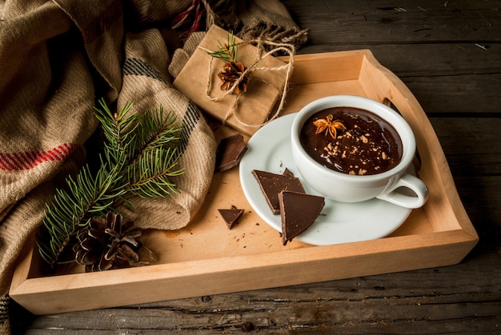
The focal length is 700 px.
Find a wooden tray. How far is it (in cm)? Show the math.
Position in the image: (259, 242)
Endpoints: (29, 309), (445, 159)
Size in the image = √((445 - 29)² + (309 - 159)²) = 442 px
Physical size ≈ 36.6 cm
Depth = focal length × physical size / size in the image = 700 × 36.6 / 442 = 58.0 cm
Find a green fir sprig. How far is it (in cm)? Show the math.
Position in the image: (115, 175)
Endpoints: (40, 253), (174, 114)
Size in the image = √((174 - 40)² + (253 - 114)²) = 193 px
Physical size ≈ 16.7 cm
Depth = focal length × physical size / size in the image = 700 × 16.7 / 193 = 60.6 cm
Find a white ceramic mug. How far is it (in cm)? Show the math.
Position in the image: (361, 183)
Endpoints: (292, 124), (426, 196)
Size in the image = √((426 - 292)² + (196 - 124)²) = 152 px
Physical size ≈ 12.8 cm
Depth = focal length × physical size / size in the image = 700 × 12.8 / 152 = 58.9 cm
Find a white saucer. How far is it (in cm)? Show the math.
Position in the image: (332, 212)
Endpoints: (246, 153), (383, 236)
Size in the image = √((383 - 246)² + (236 - 153)²) = 160 px
Physical size ≈ 13.9 cm
Depth = focal length × physical size / size in the image = 700 × 13.9 / 160 = 60.8 cm
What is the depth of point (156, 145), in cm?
61.4
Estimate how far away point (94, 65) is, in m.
0.65
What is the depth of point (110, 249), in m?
0.57
